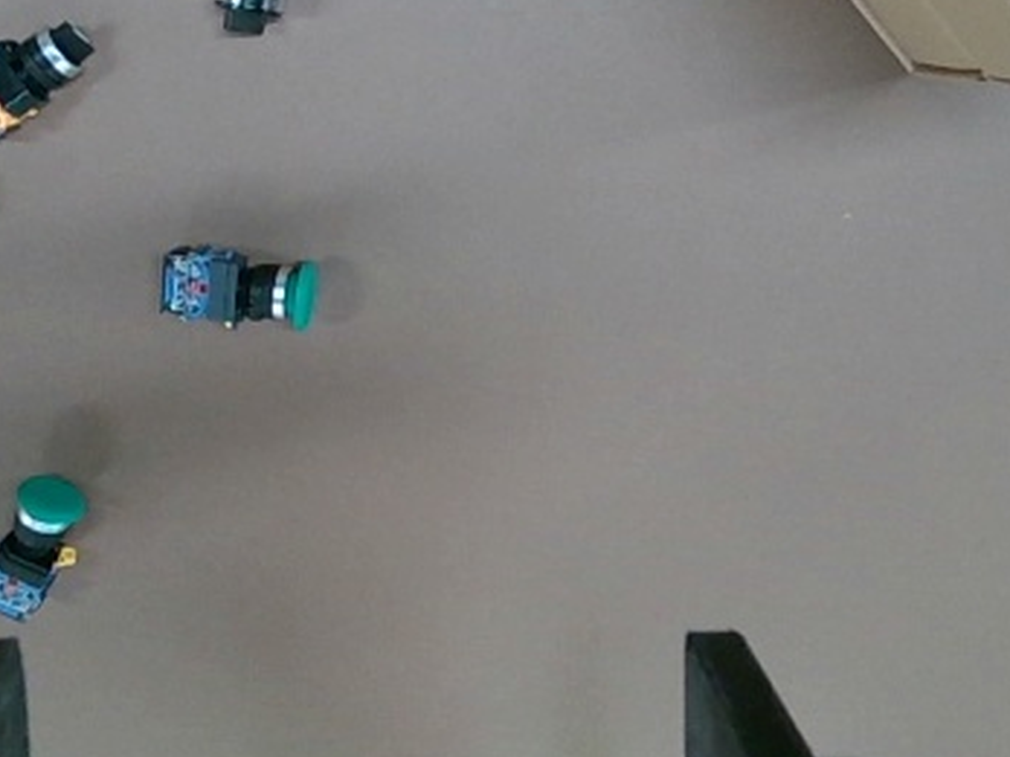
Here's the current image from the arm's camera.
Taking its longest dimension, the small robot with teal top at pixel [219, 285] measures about 3.2 inches.
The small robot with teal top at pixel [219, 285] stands 1.1 inches high.
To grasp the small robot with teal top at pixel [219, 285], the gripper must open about 1.5 inches.
